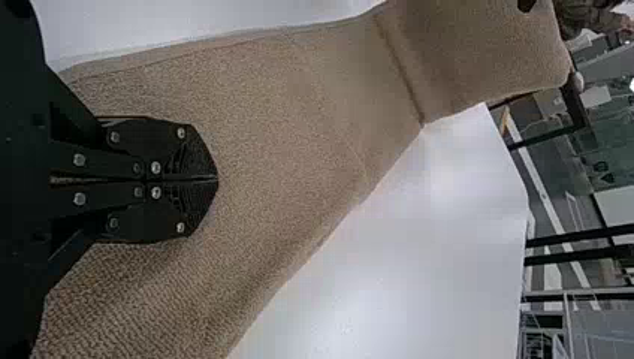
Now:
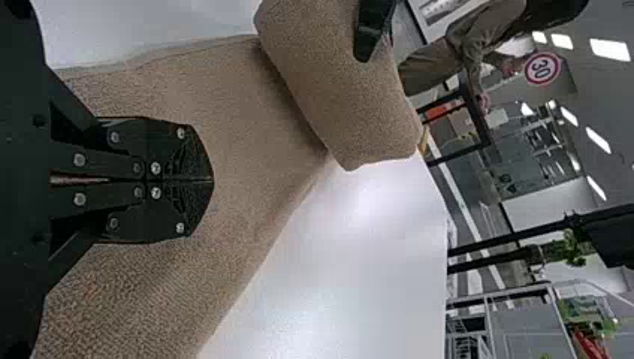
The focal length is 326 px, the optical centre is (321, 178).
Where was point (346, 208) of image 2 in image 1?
[425, 187]
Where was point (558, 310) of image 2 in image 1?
out of view
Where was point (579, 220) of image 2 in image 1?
out of view
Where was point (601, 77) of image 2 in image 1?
out of view
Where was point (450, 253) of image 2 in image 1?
[527, 245]
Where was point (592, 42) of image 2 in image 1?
out of view
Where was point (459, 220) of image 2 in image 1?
[539, 211]
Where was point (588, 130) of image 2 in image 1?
out of view
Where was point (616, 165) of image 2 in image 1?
out of view
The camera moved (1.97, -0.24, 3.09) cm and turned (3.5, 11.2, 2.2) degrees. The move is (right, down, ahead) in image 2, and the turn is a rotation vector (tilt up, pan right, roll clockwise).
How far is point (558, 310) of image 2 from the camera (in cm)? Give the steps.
Match in image 1: out of view, so can't triangulate
Depth: about 143.0 cm
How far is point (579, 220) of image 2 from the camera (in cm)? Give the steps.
Match in image 1: out of view, so can't triangulate
Depth: about 170.5 cm
